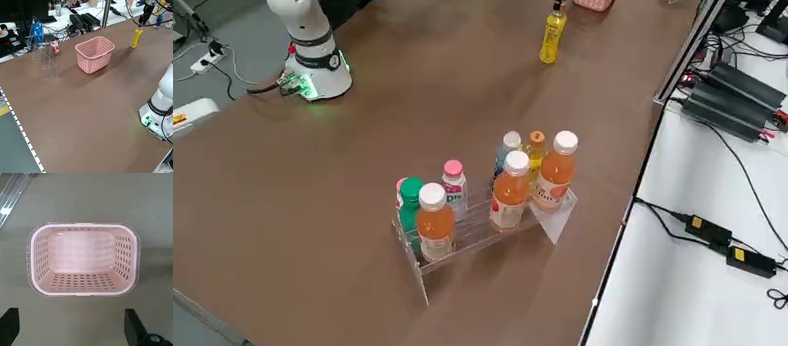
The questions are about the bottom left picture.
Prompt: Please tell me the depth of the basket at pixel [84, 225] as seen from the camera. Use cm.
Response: about 47.5cm

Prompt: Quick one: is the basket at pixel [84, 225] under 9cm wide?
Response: no

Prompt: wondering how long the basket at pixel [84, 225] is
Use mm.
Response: about 298mm

